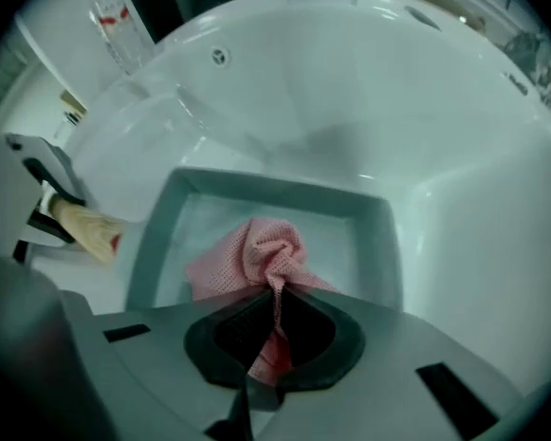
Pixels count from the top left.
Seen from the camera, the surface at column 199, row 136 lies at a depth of 192 millimetres.
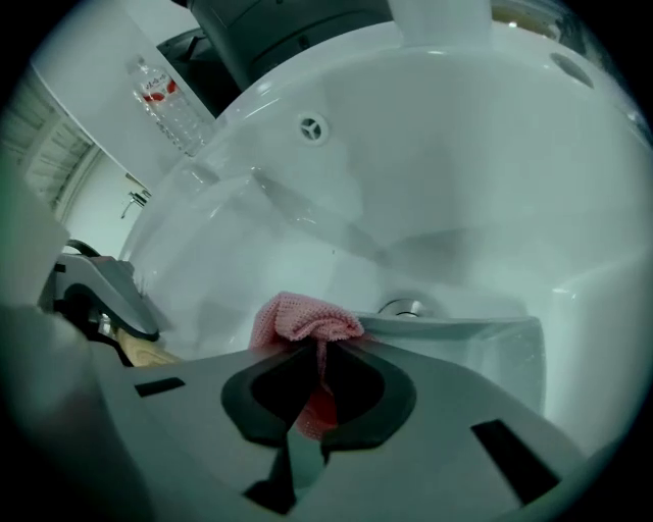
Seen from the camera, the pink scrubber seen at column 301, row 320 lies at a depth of 98 millimetres.
